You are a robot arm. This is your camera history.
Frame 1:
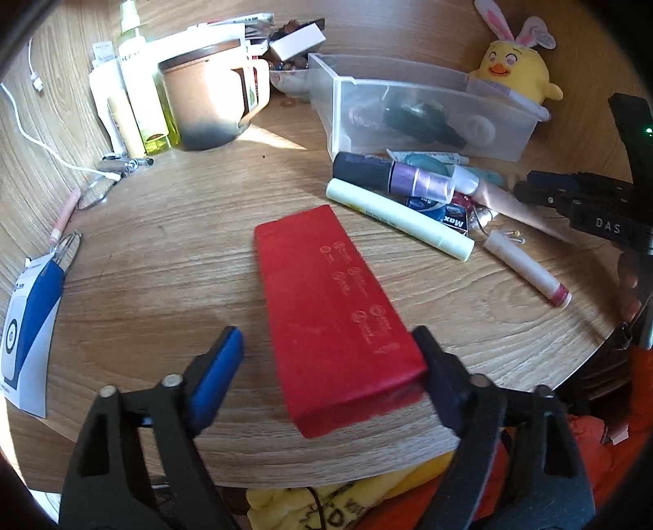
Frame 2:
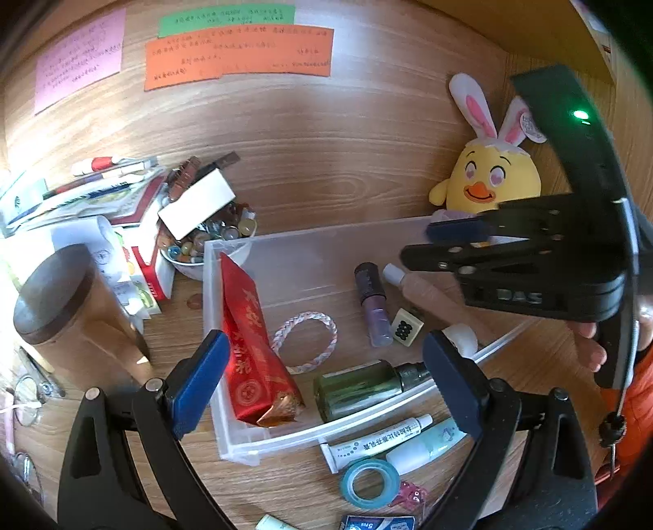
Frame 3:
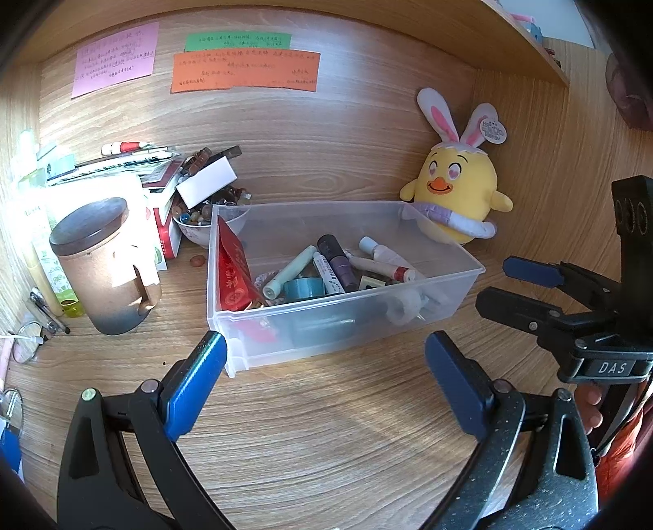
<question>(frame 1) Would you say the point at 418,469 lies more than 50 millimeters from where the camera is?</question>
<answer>Yes</answer>
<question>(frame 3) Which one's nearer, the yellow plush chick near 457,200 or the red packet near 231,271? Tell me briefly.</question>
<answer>Looks like the red packet.</answer>
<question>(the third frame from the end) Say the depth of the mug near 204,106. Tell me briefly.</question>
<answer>Around 188 millimeters.</answer>
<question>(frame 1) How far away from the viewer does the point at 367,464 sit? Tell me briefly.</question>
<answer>Its depth is about 85 millimeters.</answer>
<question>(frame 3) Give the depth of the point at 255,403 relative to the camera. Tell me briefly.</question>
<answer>Its depth is about 168 millimeters.</answer>
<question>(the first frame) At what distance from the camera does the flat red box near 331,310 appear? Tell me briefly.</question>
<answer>Estimated at 103 millimeters.</answer>
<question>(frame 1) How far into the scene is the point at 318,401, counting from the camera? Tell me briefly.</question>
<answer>76 millimeters or so.</answer>
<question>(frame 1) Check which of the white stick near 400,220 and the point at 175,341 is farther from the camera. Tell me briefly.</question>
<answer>I'd go with the white stick near 400,220.</answer>
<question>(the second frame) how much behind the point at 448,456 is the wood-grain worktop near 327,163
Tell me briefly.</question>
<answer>About 168 millimeters.</answer>
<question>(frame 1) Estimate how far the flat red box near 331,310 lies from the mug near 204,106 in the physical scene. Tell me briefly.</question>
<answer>~227 millimeters</answer>
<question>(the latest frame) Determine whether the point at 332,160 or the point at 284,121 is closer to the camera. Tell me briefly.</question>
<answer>The point at 284,121 sits closer.</answer>
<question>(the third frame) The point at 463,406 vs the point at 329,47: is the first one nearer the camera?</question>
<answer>Yes</answer>
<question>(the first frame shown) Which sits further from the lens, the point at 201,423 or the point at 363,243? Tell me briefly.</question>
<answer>The point at 363,243 is further.</answer>
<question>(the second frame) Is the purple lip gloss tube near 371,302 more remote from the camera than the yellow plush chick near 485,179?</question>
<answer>No</answer>
